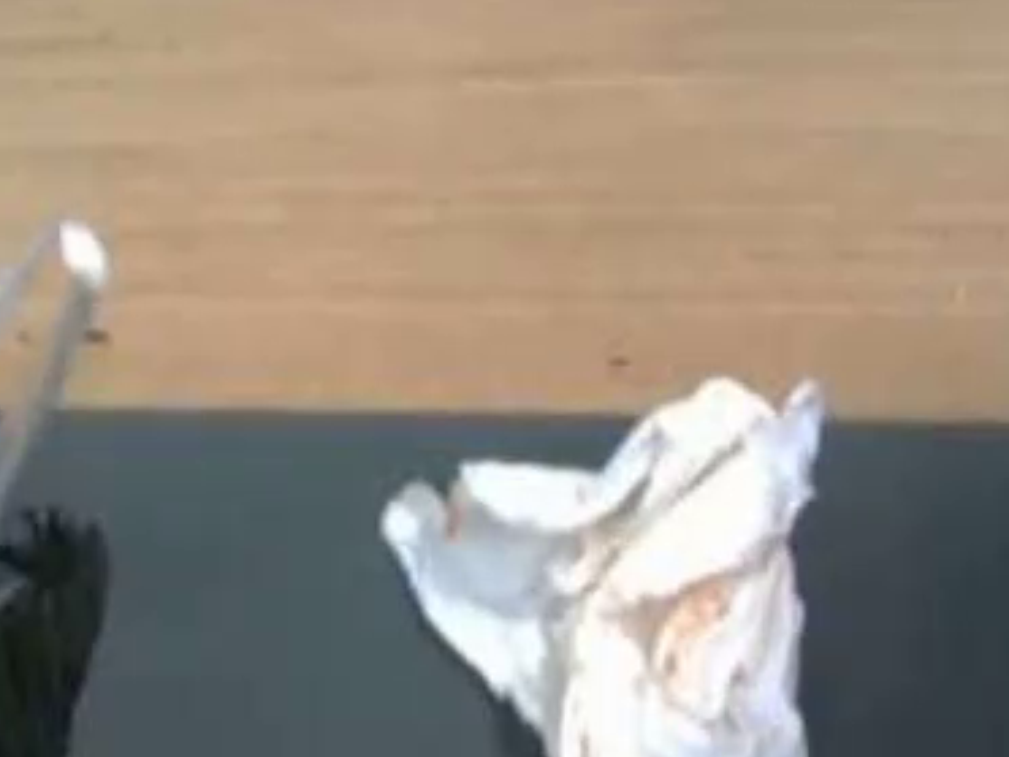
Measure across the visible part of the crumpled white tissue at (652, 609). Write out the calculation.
Real size ≈ 6.1 cm
Edges: (426, 616), (801, 606)
Apparent size = sqrt((801 - 426)^2 + (616 - 606)^2) = 375 px
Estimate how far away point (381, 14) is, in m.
0.334
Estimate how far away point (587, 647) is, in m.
0.186
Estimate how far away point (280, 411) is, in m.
0.244
